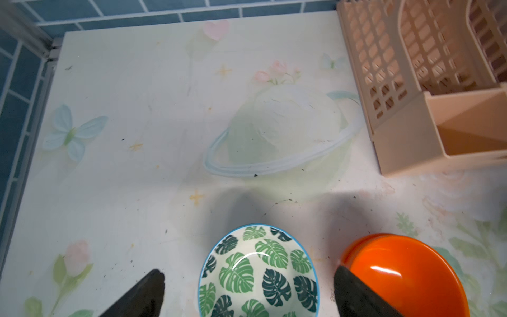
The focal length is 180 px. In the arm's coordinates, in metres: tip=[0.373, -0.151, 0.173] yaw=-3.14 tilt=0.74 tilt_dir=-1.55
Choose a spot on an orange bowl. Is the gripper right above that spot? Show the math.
Orange bowl: at (400, 267)
Spot straight below the gripper: (251, 241)
Gap right in the picture: about 0.182 m
Gap up in the picture: about -0.031 m
Picture right, in the arm's axes = (cos(yaw), sin(yaw)) = (cos(-3.14), sin(-3.14)) = (-1.000, -0.002)
Picture up, in the arm's axes = (-sin(yaw), cos(yaw)) = (0.002, -1.000)
Move = gap right * picture right + gap up * picture up = 0.182 * (-1.000, -0.002) + (-0.031) * (0.002, -1.000) = (-0.182, 0.031) m
Goal = tip + move = (0.373, -0.151) + (-0.182, 0.031) = (0.191, -0.120) m
Distance to move = sqrt((-0.182)^2 + 0.031^2) = 0.185 m
Lined up (within 0.02 m)? 0.185 >= 0.02, so no
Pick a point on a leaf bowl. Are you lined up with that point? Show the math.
Leaf bowl: at (257, 280)
Spot straight below the gripper: (251, 241)
Gap right in the picture: about 0.008 m
Gap up in the picture: about -0.045 m
Picture right, in the arm's axes = (cos(yaw), sin(yaw)) = (cos(-3.14), sin(-3.14)) = (-1.000, -0.002)
Picture up, in the arm's axes = (-sin(yaw), cos(yaw)) = (0.002, -1.000)
Move = gap right * picture right + gap up * picture up = 0.008 * (-1.000, -0.002) + (-0.045) * (0.002, -1.000) = (-0.008, 0.045) m
Goal = tip + move = (0.373, -0.151) + (-0.008, 0.045) = (0.365, -0.106) m
Distance to move = sqrt((-0.008)^2 + 0.045^2) = 0.046 m
Lined up (within 0.02 m)? 0.046 >= 0.02, so no
